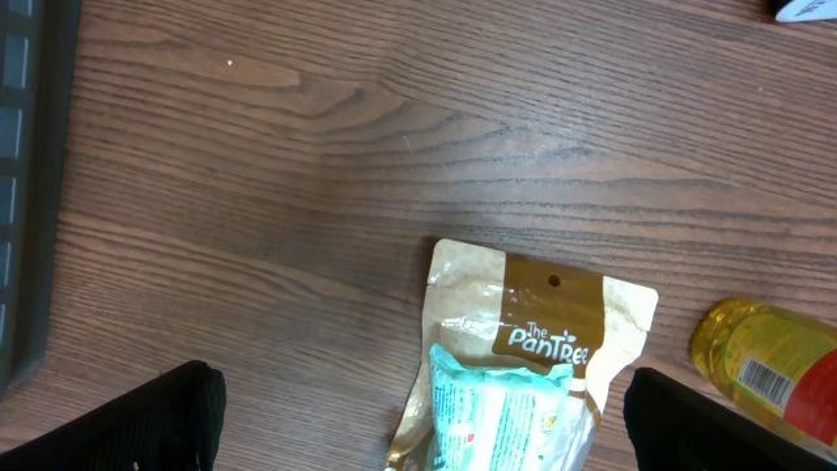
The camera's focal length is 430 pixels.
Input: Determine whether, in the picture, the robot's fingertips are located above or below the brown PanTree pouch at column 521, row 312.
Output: Below.
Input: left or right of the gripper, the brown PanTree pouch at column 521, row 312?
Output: Right.
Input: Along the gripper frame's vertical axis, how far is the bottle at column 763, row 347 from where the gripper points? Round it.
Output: Down by 8 centimetres.
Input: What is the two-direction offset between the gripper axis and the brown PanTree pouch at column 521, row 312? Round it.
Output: Right by 6 centimetres / down by 7 centimetres.
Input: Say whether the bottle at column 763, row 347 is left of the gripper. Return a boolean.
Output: False
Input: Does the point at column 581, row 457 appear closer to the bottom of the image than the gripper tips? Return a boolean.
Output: True.
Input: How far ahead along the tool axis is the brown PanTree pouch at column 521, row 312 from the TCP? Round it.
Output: 13 centimetres.
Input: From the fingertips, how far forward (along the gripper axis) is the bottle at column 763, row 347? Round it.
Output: 11 centimetres.
